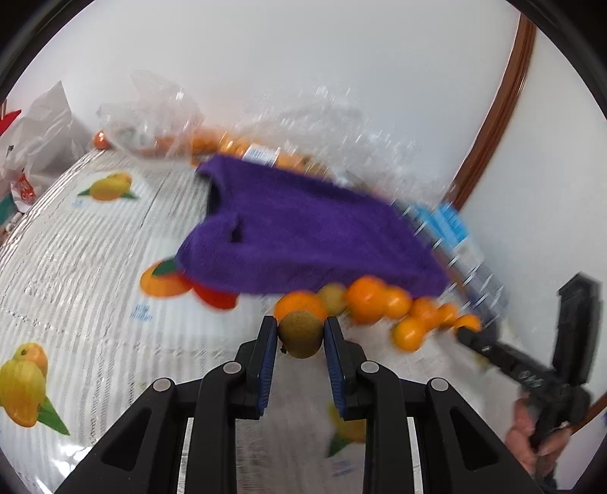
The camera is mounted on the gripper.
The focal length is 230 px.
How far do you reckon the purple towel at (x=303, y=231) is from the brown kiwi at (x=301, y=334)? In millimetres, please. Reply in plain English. The actual distance between the purple towel at (x=303, y=231) and the brown kiwi at (x=301, y=334) is close to 192 mm.
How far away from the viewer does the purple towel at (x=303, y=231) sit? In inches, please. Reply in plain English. Relative to the camera, the purple towel at (x=303, y=231) sits at a depth of 11.4 in.
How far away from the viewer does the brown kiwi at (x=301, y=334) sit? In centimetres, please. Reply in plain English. The camera is separated from the brown kiwi at (x=301, y=334) by 11.1 cm.
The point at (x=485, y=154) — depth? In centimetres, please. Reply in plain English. Seen from the camera, the point at (x=485, y=154) lies at a depth of 52.7 cm.
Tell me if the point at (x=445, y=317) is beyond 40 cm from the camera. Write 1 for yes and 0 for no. 0
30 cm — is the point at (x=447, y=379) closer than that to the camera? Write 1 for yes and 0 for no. 1
